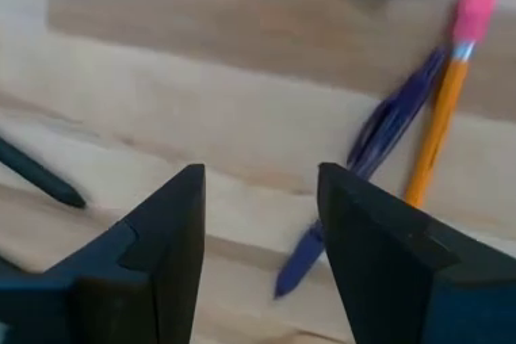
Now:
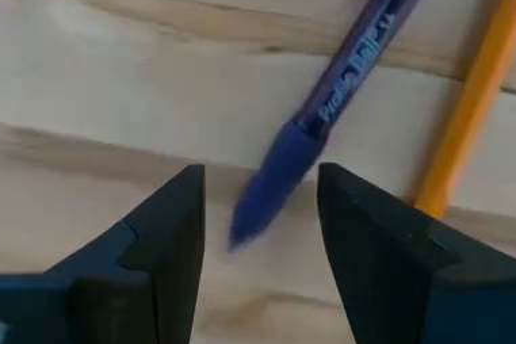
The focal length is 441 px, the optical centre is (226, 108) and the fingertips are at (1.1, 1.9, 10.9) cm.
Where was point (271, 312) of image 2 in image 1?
[297, 342]
